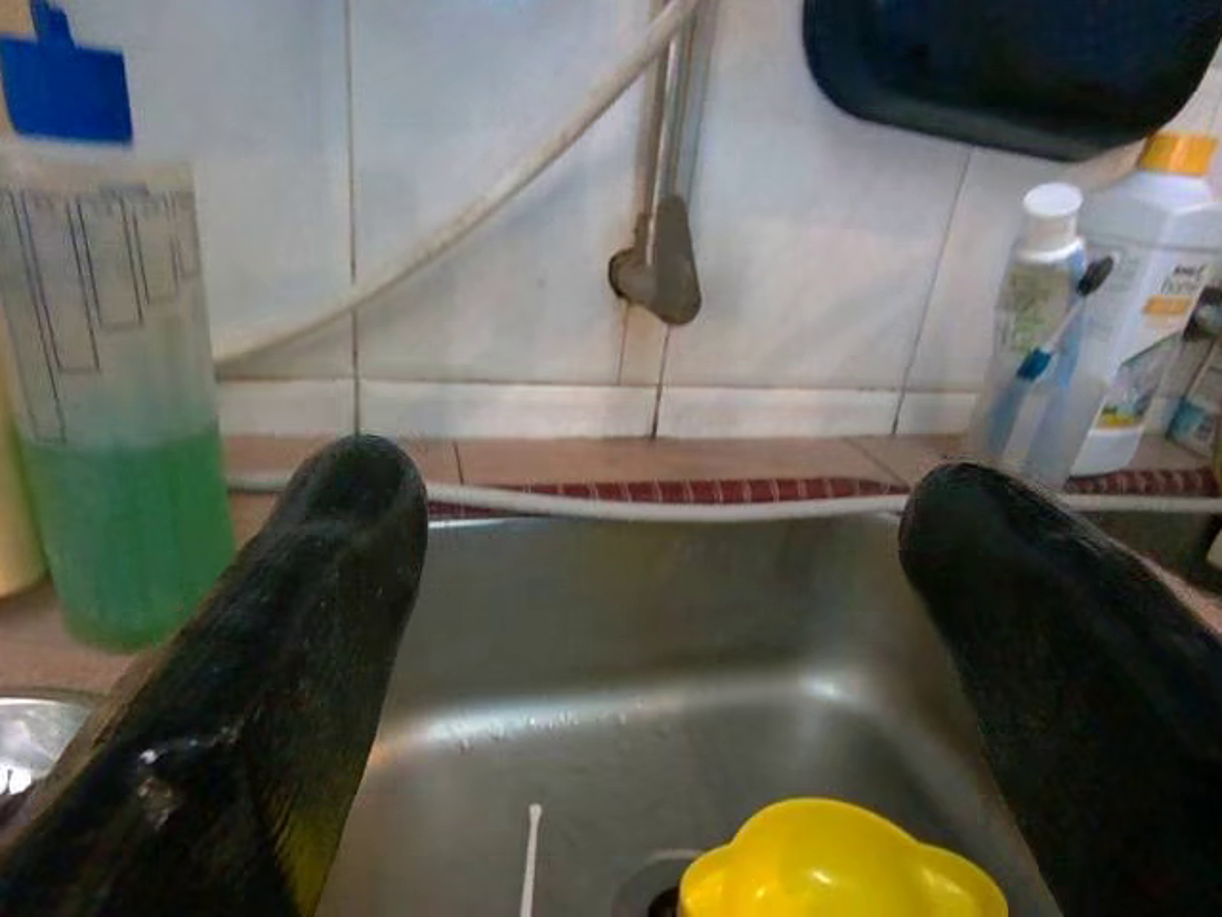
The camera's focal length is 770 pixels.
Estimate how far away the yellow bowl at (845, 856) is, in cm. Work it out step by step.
Real size ~ 12.9 cm
Opposite edges: (699, 856), (963, 856)
Apparent size = 963 - 699 = 264 px
Depth = focal length * real size / apparent size = 770 * 12.9 / 264 = 37.6 cm
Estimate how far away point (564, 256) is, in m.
0.455
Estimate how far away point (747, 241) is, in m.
0.485
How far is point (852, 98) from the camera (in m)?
0.451
